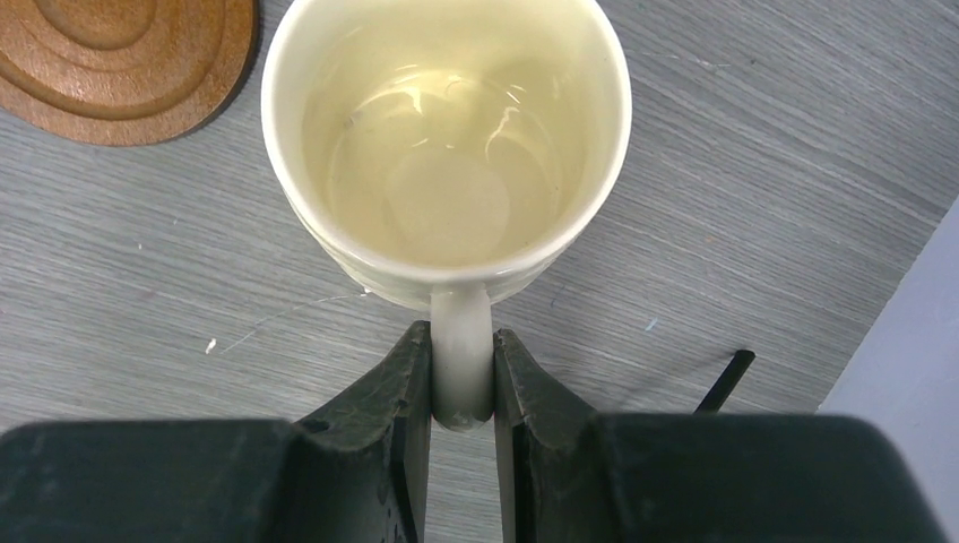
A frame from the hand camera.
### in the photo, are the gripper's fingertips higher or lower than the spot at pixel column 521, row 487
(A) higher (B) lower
A

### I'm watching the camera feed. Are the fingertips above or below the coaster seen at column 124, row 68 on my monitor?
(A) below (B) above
A

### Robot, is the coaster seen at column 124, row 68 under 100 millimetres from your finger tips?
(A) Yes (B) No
B

